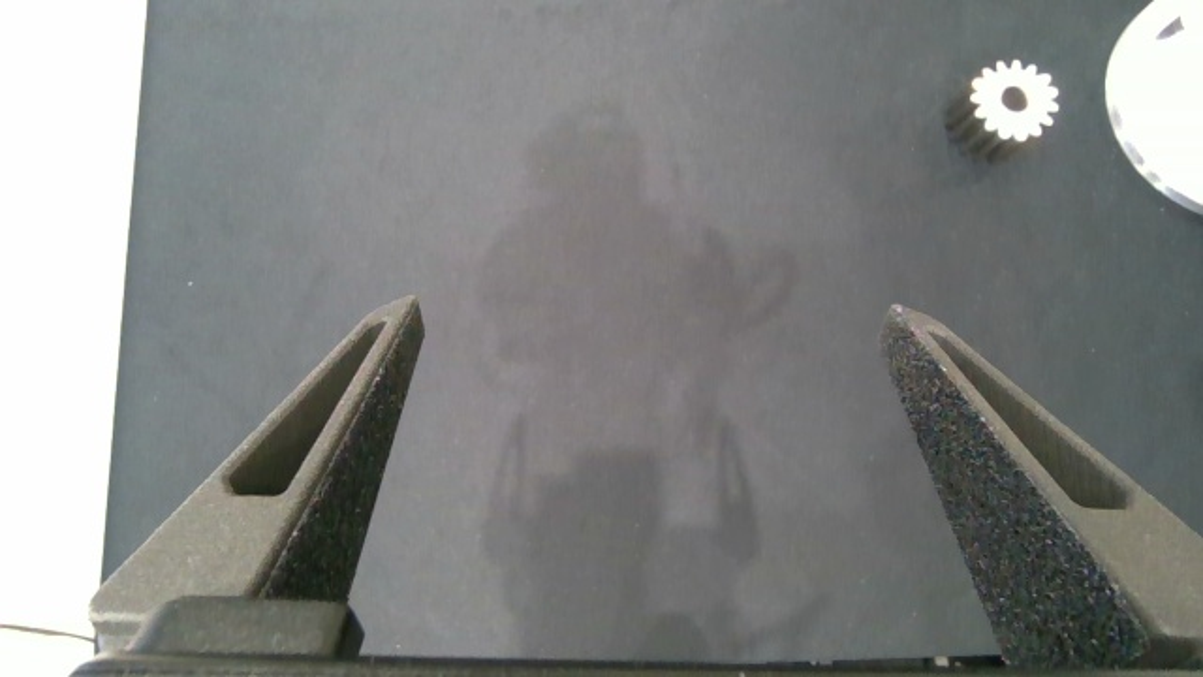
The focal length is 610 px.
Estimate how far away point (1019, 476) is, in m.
0.082
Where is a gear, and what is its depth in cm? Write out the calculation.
Location: (1000, 115)
Endpoints: (976, 78), (1030, 138)
Apparent span = sqrt((1030 - 976)^2 + (138 - 78)^2) = 81 px
Actual span ≈ 4.0 cm
Distance from the camera = focal length * actual span / apparent span = 610 * 4.0 / 81 = 30.1 cm
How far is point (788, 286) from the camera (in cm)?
31.2
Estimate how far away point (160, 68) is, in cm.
33.1
